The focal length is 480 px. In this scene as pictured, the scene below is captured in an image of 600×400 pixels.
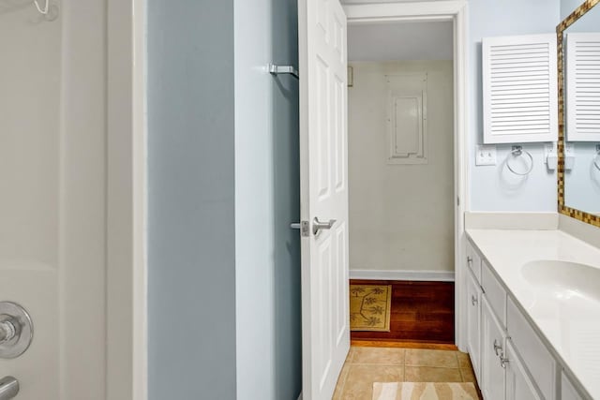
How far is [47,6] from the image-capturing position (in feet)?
3.32

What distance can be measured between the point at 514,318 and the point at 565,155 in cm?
146

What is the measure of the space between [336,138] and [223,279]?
1282 mm

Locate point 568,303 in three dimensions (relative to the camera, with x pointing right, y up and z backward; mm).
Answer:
(807, -310, -1440)

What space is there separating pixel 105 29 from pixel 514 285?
1297 millimetres

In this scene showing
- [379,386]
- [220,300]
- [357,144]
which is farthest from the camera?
[357,144]

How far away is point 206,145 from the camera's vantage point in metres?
1.21

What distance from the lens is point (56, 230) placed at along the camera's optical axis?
3.42 ft

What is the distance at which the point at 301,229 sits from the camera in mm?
1704

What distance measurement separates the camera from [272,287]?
1.70 meters

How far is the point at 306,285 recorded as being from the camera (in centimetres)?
172

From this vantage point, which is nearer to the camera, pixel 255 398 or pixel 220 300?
pixel 220 300

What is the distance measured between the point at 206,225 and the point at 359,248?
371 centimetres

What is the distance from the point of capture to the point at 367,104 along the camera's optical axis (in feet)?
15.3

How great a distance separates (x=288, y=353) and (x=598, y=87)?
1723mm

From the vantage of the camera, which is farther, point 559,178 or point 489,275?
point 559,178

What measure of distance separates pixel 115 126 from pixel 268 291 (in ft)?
2.73

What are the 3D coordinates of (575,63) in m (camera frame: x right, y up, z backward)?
(1.32, 0.65, -2.29)

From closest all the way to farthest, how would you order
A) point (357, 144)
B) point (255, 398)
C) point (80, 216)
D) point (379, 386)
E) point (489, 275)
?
point (80, 216), point (255, 398), point (489, 275), point (379, 386), point (357, 144)

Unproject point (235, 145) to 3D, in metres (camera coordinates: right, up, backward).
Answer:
(-0.17, 0.14, -1.24)

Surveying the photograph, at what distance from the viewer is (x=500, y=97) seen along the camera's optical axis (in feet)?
8.76

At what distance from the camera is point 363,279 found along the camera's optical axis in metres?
4.77

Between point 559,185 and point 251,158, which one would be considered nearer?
point 251,158
